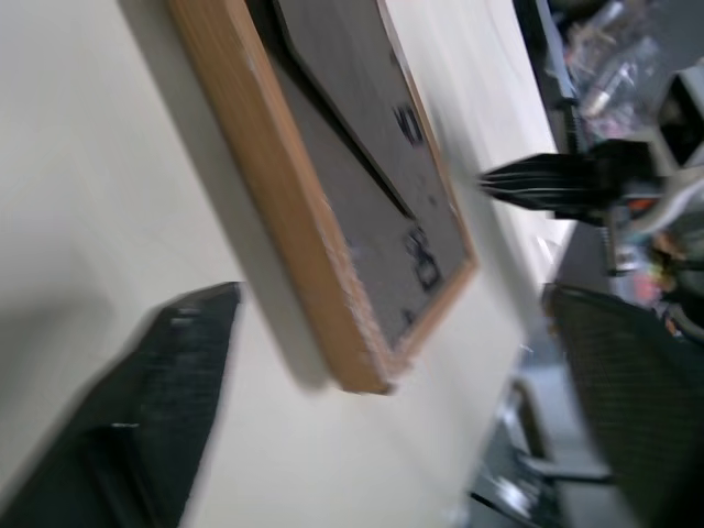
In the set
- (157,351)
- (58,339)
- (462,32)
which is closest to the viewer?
(157,351)

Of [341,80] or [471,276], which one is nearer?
[341,80]

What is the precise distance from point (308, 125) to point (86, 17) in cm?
7.0

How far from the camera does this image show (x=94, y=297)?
0.105 meters

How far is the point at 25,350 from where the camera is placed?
0.092 meters

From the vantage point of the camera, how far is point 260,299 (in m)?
0.147

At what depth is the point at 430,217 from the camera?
0.218 m

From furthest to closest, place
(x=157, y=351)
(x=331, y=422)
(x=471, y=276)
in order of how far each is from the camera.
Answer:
(x=471, y=276) > (x=331, y=422) > (x=157, y=351)

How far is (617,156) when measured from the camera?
25.6cm

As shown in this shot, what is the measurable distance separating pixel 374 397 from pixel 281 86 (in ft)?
0.420

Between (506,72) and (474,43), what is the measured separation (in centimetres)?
10.2

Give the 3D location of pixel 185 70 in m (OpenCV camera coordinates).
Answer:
(-0.055, -0.064, 0.141)

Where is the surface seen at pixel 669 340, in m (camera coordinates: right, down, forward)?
(0.050, 0.012, 0.068)

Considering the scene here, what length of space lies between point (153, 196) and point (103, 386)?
75mm

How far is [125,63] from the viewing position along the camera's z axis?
126 millimetres

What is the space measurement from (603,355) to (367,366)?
85mm

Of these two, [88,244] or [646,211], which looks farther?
[646,211]

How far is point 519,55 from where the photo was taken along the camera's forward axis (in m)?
0.600

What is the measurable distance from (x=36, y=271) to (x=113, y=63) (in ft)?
0.213

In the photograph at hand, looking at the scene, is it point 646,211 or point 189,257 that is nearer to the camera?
point 189,257

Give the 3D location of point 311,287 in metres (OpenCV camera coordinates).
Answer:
(-0.014, 0.008, 0.151)

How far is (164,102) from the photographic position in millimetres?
134

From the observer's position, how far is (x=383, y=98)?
202 millimetres
